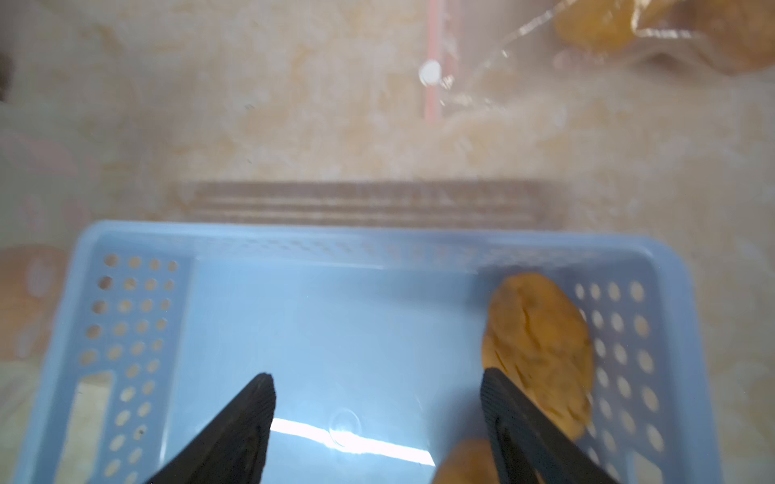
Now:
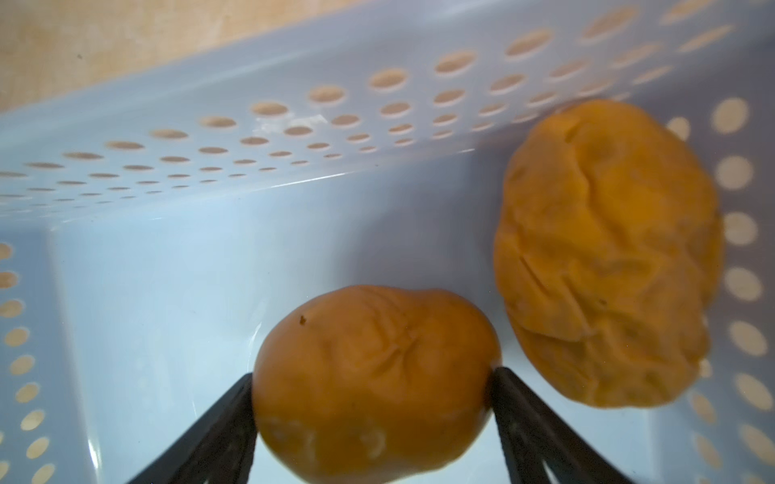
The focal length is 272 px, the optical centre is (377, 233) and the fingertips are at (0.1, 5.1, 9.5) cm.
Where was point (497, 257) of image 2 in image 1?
[482, 347]
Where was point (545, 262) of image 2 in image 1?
[506, 355]
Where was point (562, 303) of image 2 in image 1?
[513, 376]
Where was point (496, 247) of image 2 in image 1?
[481, 340]
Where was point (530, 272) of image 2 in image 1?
[499, 359]
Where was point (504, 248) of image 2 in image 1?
[486, 343]
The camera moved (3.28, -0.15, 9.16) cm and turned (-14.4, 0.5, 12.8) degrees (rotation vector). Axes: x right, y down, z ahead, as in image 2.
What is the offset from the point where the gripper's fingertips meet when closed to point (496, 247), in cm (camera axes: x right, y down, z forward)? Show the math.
In image 1: (481, 340)
Lens distortion: small, but non-square pixels can throw off triangulation
Depth by eye ≈ 9.3 cm
Right of the camera = (x − centre x) × depth ÷ focal length = (496 − 377) × 9.3 ÷ 272 = 4.1 cm
Down from the camera = (y − centre y) × depth ÷ focal length = (247 − 233) × 9.3 ÷ 272 = 0.5 cm
From the fingertips = (right, down, depth) − fingertips = (4.1, 0.5, 9.3) − (0.1, 5.1, 9.5) = (4.0, -4.6, -0.2) cm
If I closed now, would that point be between the fingertips? no
